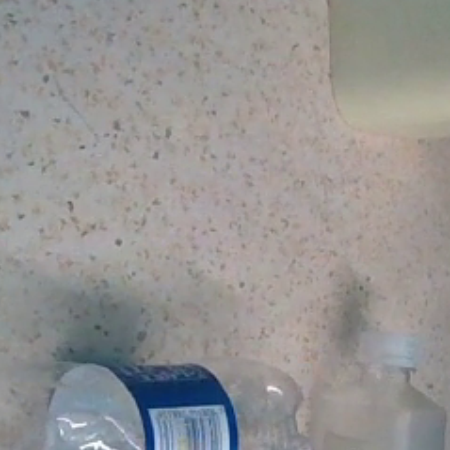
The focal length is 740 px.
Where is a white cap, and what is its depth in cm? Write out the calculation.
Location: (386, 349)
Opposite edges: (359, 343), (421, 354)
Span in pixels = √((421 − 359)² + (354 − 343)²) = 63 px
True span ≈ 3.2 cm
Depth = focal length × true span ÷ span in pixels = 740 × 3.2 ÷ 63 = 37.6 cm
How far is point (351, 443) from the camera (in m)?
0.360
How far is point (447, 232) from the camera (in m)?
0.512
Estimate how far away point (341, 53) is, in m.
0.394
